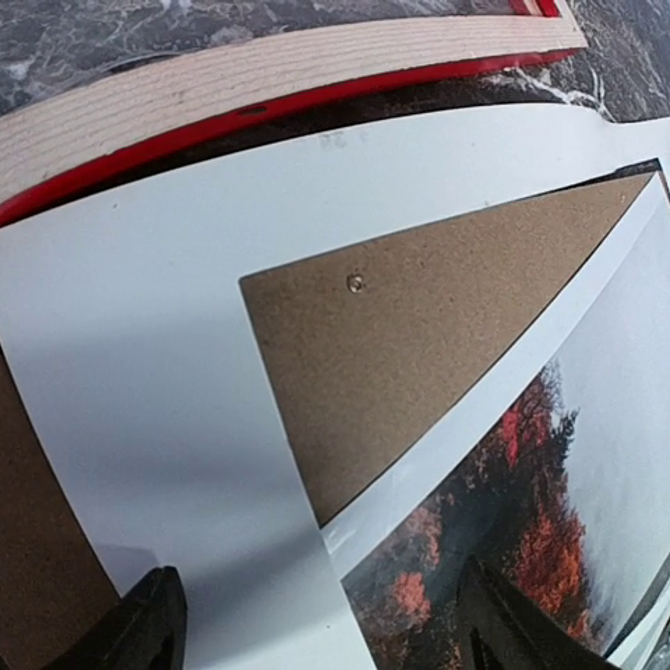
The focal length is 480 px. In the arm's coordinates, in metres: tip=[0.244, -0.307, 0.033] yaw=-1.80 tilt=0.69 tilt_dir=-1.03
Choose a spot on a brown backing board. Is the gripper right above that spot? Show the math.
Brown backing board: at (17, 554)
Where the gripper would land: (284, 562)
Error right in the picture ≈ -0.061 m
Error up in the picture ≈ 0.009 m
Picture right, in the arm's axes = (cos(yaw), sin(yaw)) = (cos(-1.80), sin(-1.80)) = (-0.227, -0.974)
Picture up, in the arm's axes = (-sin(yaw), cos(yaw)) = (0.974, -0.227)
Move = error right × picture right + error up × picture up = -0.061 × (-0.227, -0.974) + 0.009 × (0.974, -0.227) = (0.023, 0.057) m
New position = tip + move = (0.244, -0.307) + (0.023, 0.057) = (0.267, -0.250) m
Distance to move = √(0.023² + 0.057²) = 0.061 m
Lined up (within 0.02 m)? 0.061 ≥ 0.02, so no
